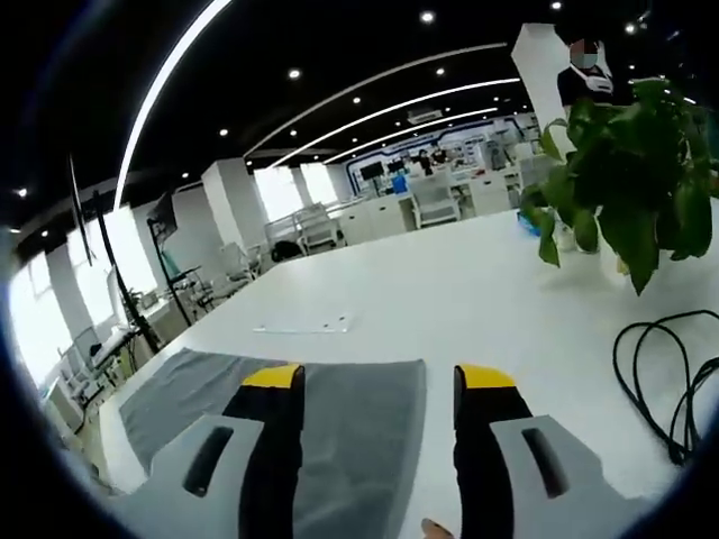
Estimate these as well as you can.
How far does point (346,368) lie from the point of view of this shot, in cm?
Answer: Approximately 31.3 centimeters.
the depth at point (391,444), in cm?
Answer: Point (391,444) sits about 18.0 centimeters away.
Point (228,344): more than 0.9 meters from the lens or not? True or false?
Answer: false
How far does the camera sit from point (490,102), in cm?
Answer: Close to 474.1 centimeters.
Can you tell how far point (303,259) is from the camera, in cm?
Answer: Depth: 109.5 centimeters.
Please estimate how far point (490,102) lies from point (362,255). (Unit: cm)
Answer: My estimate is 658.8 centimeters.
